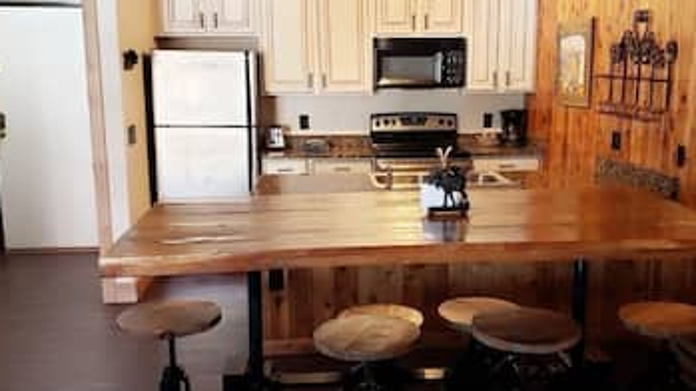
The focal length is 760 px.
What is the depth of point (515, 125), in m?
5.859
